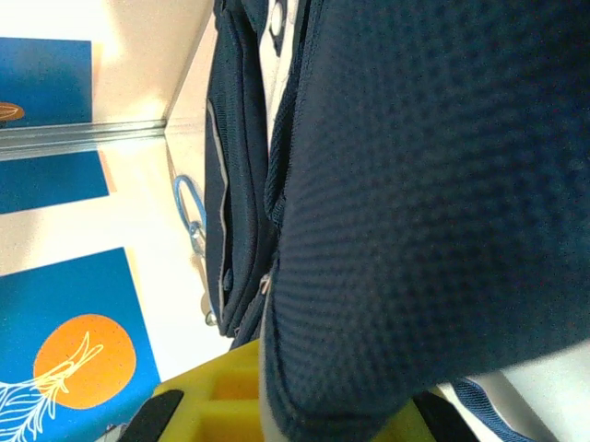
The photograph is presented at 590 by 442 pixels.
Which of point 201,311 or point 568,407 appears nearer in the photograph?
point 568,407

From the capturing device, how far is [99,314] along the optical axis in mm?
674

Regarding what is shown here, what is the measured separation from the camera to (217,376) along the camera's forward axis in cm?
6.9

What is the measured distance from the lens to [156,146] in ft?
2.612

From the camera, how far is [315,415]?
57 mm

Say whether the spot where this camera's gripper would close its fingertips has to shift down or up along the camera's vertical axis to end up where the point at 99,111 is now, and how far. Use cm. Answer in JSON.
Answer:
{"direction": "up", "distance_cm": 23.7}

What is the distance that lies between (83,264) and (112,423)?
0.292m

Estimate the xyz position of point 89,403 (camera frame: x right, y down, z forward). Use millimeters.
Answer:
(-360, 324, 635)

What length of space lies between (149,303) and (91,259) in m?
0.139

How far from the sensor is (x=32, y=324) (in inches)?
24.50

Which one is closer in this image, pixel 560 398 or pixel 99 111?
pixel 560 398

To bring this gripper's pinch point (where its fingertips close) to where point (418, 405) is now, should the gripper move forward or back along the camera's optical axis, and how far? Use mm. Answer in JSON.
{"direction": "back", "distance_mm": 34}

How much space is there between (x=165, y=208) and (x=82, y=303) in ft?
0.791

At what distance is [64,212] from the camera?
2.241 feet

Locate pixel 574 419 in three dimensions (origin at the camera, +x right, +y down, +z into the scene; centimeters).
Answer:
(15.2, 10.7, 19.5)

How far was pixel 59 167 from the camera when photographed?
0.695 metres

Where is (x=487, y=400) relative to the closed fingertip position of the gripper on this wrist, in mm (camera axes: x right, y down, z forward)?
(116, 75, 123)

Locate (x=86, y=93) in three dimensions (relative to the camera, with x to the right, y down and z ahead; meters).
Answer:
(-0.350, -0.216, 0.606)

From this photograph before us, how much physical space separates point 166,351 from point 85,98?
49.2cm

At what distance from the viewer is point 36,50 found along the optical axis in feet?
1.583

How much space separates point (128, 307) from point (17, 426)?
0.787 ft

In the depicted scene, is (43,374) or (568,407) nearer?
(568,407)

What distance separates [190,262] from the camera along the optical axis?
2.545 feet

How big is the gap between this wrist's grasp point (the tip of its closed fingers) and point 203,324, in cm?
71.7

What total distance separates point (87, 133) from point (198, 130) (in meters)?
0.286
